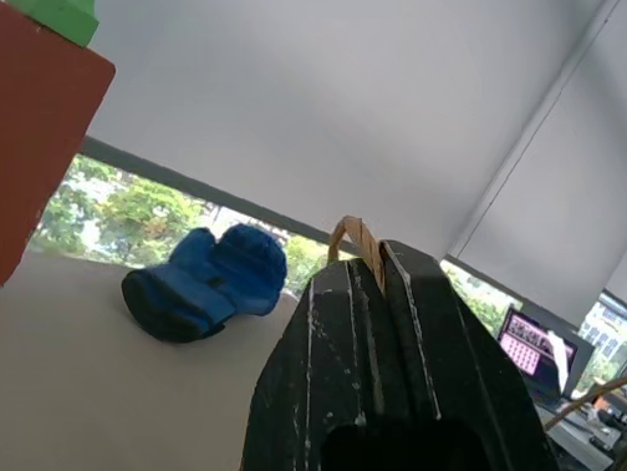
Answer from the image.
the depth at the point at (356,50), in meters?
The camera is 0.894 m from the point at (356,50).
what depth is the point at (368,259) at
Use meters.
Maybe 0.087 m.
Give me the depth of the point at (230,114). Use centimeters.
Estimated at 77.7 cm.
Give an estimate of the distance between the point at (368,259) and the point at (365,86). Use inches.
Just about 35.7 in.
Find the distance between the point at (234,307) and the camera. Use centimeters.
Approximately 62.8 cm.
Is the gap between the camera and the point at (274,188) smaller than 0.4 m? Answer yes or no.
no
